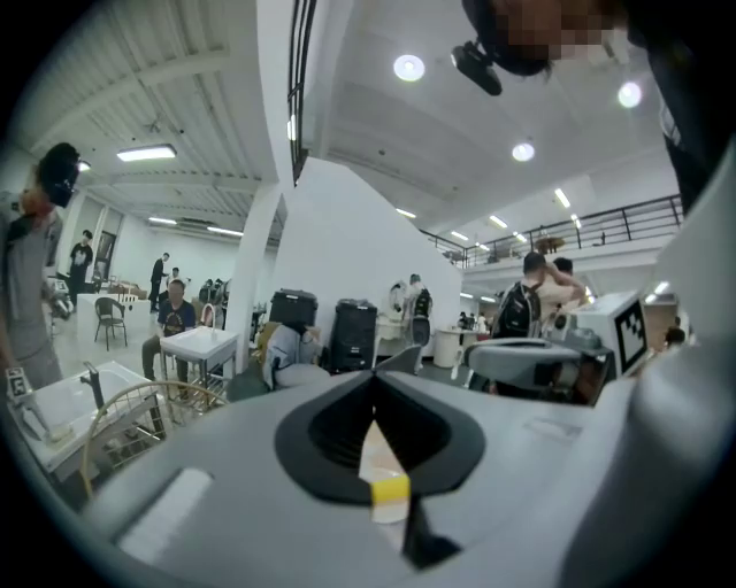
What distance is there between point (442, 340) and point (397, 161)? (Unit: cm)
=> approx. 595.1 cm
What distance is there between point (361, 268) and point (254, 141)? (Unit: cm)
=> approx. 235.7 cm
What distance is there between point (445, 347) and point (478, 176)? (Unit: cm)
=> approx. 590.5 cm
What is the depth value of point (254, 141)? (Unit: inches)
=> approx. 45.6 in
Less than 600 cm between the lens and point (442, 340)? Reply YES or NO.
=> YES
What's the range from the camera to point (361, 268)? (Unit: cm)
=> approx. 305.2 cm
